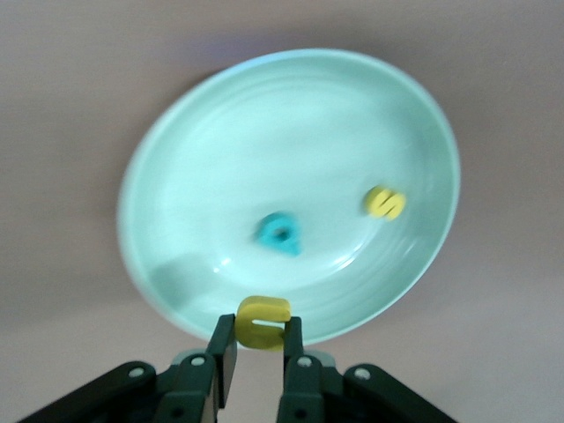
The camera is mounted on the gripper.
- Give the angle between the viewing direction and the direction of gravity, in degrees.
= 31
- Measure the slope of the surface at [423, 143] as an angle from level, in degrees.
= 34
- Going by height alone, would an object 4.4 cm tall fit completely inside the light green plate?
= No
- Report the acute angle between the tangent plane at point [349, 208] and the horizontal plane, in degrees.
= 1
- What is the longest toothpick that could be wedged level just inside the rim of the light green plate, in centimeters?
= 18.8
